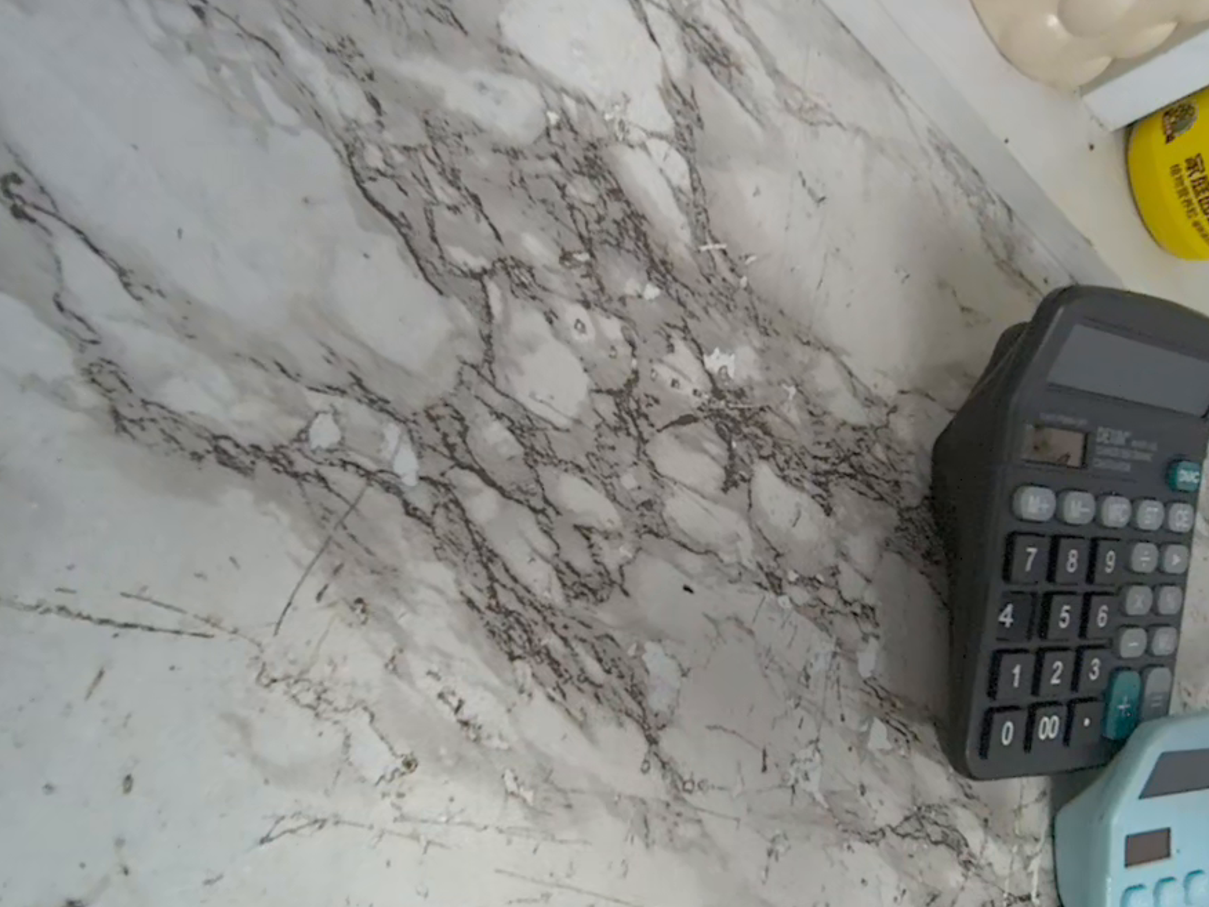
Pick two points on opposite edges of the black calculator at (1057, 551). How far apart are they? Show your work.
Real span ≈ 14.4 cm
Opposite edges: (1004, 776), (1120, 292)
Span in the image = √((1120 − 1004)² + (776 − 292)²) = 498 px
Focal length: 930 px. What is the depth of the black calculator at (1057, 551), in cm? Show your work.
Depth = focal length × real span / span in the image = 930 × 14.4 / 498 = 26.9 cm
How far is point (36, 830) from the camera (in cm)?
16.8
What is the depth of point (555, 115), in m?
0.261
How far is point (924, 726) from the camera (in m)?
0.310
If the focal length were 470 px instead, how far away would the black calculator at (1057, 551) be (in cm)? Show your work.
Depth = focal length × real span / span in the image = 470 × 14.4 / 498 = 13.6 cm
